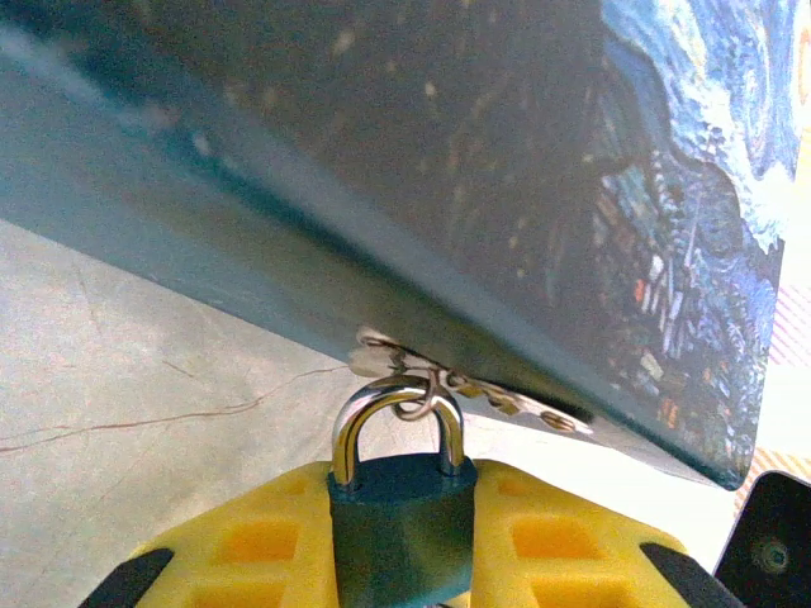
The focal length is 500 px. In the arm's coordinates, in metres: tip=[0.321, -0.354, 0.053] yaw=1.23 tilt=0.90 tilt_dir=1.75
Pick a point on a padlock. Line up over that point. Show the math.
Padlock: at (403, 549)
Going straight down, the gripper lands at: (402, 493)
Gap right in the picture ≈ -0.011 m
Gap up in the picture ≈ -0.003 m
Picture right, in the arm's axes = (cos(yaw), sin(yaw)) = (cos(1.23), sin(1.23)) = (0.334, 0.942)
Picture up, in the arm's axes = (-sin(yaw), cos(yaw)) = (-0.942, 0.334)
Move = gap right · picture right + gap up · picture up = -0.011 · (0.334, 0.942) + (-0.003) · (-0.942, 0.334) = (-0.001, -0.011) m
New position = tip + move = (0.321, -0.354) + (-0.001, -0.011) = (0.320, -0.365) m
Distance to move = √((-0.001)² + (-0.011)²) = 0.011 m
Lined up before moving (within 0.02 m)? 0.011 < 0.02, so yes
